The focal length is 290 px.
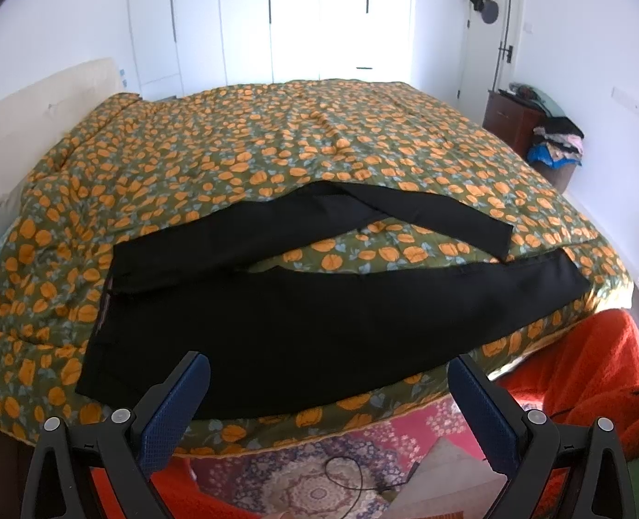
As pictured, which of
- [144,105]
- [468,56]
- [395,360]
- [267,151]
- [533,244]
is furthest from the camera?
[468,56]

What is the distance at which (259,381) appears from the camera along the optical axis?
0.330 metres

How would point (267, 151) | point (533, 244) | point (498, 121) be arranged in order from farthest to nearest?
point (498, 121)
point (267, 151)
point (533, 244)

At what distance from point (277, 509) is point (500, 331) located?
26.51 inches

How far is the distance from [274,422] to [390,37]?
8.898ft

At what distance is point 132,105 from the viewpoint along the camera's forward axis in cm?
112.2

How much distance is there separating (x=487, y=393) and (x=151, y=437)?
10.7 centimetres

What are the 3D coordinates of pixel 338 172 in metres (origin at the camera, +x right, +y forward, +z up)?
(0.047, 0.695, 0.219)

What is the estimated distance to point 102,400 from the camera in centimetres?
28.5

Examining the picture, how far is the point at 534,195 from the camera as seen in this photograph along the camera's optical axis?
63.5 cm

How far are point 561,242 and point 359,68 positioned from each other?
7.369ft

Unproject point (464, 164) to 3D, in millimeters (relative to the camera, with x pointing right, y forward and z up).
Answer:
(436, 750, 293)

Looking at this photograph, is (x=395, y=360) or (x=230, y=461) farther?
(x=230, y=461)

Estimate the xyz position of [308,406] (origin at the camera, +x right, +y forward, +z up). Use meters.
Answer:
(-0.014, 0.311, -0.176)

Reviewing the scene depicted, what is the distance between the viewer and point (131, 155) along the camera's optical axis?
0.849 metres

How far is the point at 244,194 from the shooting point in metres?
0.650

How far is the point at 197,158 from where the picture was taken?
799 millimetres

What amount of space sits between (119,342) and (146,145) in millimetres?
891

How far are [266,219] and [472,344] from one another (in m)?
0.431

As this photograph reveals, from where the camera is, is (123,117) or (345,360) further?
(123,117)

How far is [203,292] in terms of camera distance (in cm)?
42.3

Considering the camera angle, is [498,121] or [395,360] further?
[498,121]

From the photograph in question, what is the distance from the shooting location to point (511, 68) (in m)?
1.716
